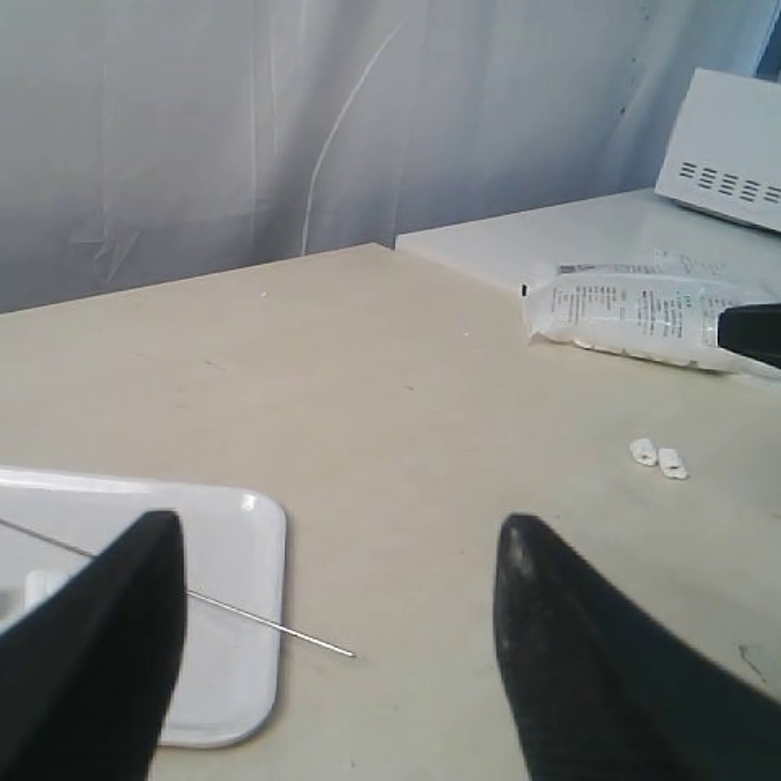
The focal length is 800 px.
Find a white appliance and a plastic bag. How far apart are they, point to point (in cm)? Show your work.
White appliance: at (770, 147), depth ≈ 143.0 cm
Plastic bag: at (632, 311), depth ≈ 85.0 cm
Gap across the image ≈ 55.6 cm
Depth gap = 143.0 − 85.0 = 58.0 cm
Total distance = √(gap across the image² + depth gap²) = √(55.6² + 58.0²) = 80.3 cm
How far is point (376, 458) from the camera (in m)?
0.61
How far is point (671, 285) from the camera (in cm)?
89.1
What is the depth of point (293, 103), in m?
1.06
